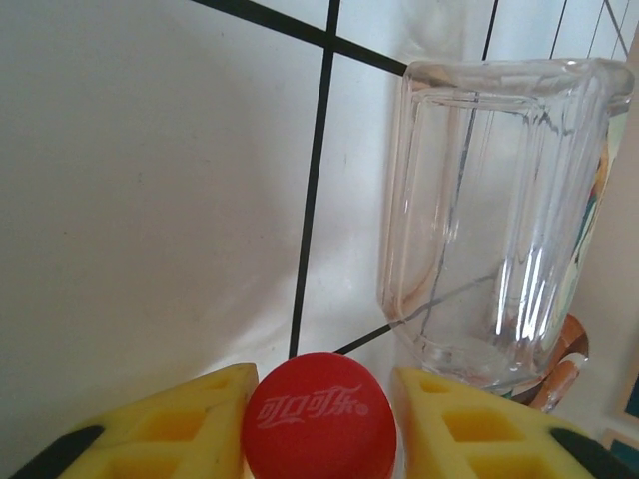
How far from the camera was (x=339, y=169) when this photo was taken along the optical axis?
4.63 inches

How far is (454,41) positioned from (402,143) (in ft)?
0.16

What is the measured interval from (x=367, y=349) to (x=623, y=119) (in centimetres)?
11.6

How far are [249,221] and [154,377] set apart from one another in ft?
0.14

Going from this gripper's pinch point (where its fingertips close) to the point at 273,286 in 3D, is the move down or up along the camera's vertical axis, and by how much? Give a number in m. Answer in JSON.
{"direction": "up", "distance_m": 0.022}

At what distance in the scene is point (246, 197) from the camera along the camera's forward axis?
0.10 meters

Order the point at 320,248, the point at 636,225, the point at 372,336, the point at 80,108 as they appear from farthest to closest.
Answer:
the point at 636,225 > the point at 372,336 > the point at 320,248 > the point at 80,108

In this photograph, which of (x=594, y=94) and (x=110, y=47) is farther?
(x=594, y=94)

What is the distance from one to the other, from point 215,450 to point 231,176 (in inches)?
2.19

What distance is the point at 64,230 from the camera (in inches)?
2.65

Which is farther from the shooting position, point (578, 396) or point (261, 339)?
point (578, 396)

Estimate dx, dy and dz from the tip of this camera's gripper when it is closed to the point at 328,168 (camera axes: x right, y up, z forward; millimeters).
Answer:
(2, 55, 20)

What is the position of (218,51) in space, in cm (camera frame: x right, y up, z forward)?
(-2.0, 3.8, 7.9)

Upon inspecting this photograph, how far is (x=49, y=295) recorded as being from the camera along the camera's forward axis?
0.225 feet

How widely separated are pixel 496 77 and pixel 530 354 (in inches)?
3.34

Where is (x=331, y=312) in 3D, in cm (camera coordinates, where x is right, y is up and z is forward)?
(0.5, -2.4, 13.5)

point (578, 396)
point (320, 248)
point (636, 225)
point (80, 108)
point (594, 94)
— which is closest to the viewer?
point (80, 108)

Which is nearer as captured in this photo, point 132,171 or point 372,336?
point 132,171

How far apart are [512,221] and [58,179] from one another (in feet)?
0.36

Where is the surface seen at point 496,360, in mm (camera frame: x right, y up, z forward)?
(59, -39, 130)

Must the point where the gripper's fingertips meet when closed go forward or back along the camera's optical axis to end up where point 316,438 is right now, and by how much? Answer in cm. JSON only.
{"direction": "back", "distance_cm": 2.1}

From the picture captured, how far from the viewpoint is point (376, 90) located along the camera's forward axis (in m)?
0.12

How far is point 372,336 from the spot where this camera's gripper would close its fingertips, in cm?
7.2

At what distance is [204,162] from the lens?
8.4 centimetres

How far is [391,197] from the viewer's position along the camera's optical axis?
14.4 cm

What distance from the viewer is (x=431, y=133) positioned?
127 millimetres

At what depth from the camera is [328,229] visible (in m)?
0.12
